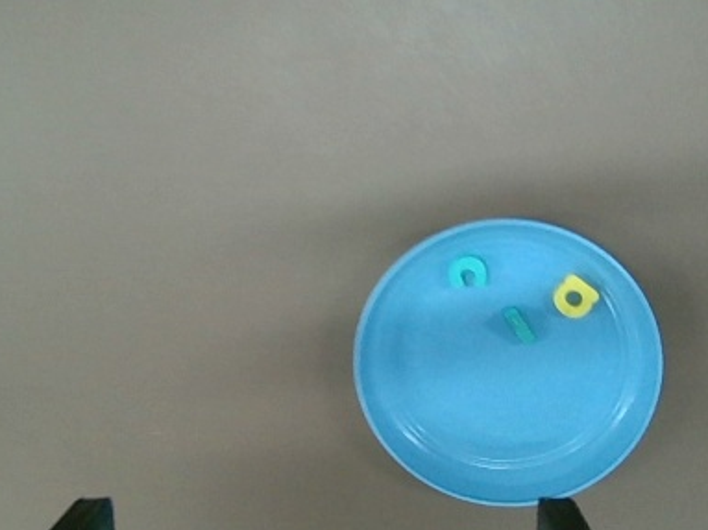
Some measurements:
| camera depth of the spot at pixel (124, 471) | 21.7 inches |
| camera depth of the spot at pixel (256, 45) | 18.2 inches |
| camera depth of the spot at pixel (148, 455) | 21.4 inches |
